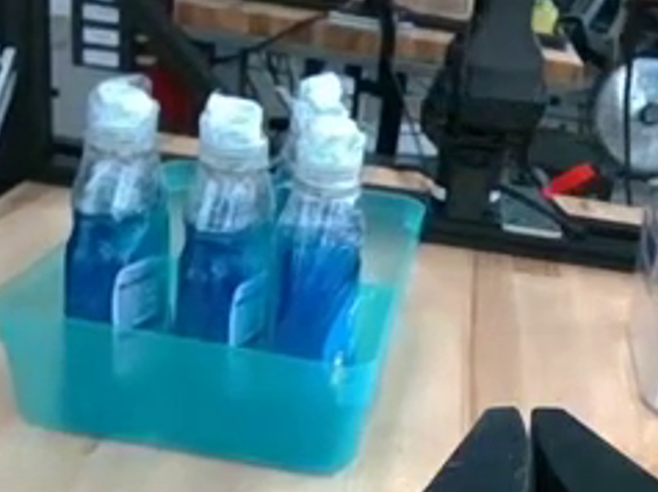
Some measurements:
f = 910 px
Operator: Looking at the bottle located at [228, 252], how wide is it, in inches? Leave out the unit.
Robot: 1.5
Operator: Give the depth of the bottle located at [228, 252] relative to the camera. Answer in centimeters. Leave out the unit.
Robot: 40.7
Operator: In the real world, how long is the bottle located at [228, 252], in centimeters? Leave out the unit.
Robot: 11.2
